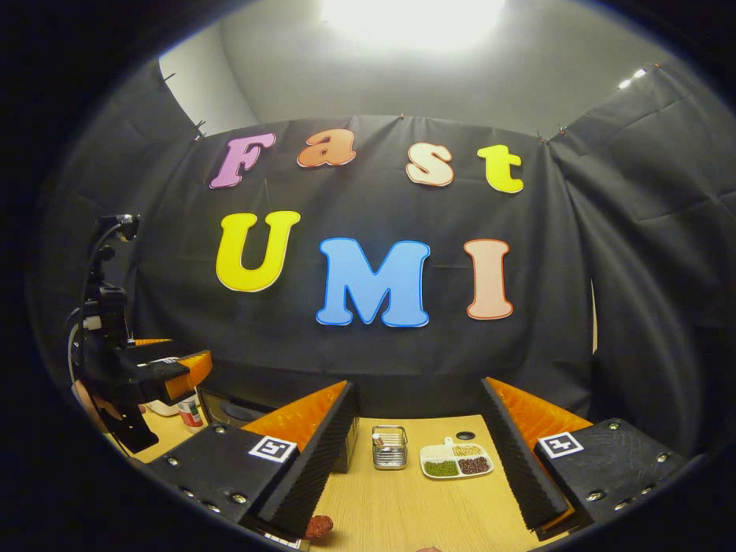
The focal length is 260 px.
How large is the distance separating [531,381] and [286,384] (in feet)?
2.71

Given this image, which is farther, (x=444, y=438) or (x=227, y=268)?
(x=227, y=268)

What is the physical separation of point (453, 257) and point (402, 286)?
0.20m

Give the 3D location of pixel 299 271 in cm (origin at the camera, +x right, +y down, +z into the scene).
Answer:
(-22.2, -1.7, 79.2)

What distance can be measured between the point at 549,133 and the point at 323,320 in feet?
5.83

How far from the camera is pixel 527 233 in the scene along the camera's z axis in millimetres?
777

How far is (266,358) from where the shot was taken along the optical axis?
2.453 ft

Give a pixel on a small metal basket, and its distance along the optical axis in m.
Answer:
(390, 447), 0.444 m

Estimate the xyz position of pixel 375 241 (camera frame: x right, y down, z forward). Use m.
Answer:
(0.021, -0.125, 0.796)

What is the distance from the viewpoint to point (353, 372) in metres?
0.72

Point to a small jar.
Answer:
(190,415)

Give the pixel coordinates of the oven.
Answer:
[221,411]

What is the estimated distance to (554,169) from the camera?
2.613 ft

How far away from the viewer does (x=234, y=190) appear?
86.0cm

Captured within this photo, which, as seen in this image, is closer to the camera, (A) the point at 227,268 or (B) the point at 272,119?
(A) the point at 227,268

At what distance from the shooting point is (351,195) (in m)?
0.84

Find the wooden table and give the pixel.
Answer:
(410, 501)

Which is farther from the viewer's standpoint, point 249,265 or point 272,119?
point 272,119

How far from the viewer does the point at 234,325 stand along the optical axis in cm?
77.5

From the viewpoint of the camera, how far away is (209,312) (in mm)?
785

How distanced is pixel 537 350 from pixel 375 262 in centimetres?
64.8
